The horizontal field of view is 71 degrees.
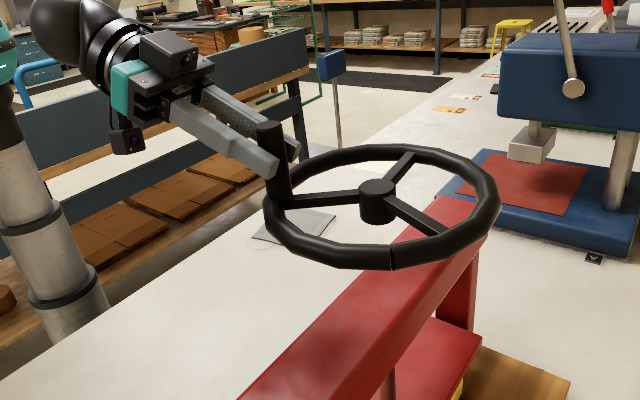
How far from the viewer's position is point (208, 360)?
2.406 feet

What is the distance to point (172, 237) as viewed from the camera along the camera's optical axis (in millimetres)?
2217

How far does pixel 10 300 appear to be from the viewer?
6.081ft

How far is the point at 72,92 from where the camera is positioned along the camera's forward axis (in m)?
6.569

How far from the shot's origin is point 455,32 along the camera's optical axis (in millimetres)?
5746

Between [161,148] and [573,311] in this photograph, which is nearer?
[573,311]

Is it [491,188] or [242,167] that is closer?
[491,188]

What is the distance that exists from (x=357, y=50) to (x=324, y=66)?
412.7cm

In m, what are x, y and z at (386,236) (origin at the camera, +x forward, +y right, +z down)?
(0.986, 0.145, 0.080)

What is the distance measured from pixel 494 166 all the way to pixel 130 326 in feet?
2.885

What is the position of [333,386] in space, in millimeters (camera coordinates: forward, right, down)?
(344, 10, 142)

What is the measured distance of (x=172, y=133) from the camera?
4455mm

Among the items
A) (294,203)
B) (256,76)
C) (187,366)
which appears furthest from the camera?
(256,76)

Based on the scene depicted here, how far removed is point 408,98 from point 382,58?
1949 millimetres

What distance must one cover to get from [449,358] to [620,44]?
0.629 meters

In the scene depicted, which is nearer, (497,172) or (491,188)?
(491,188)

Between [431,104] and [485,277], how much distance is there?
3.380ft

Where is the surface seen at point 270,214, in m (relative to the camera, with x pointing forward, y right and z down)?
(0.357, -0.039, 0.011)

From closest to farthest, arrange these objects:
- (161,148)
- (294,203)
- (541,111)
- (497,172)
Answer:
(294,203) → (541,111) → (497,172) → (161,148)

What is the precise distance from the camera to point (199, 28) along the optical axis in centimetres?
461.6

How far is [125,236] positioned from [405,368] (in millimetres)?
1943

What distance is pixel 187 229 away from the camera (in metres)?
2.269

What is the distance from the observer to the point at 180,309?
85.0 cm
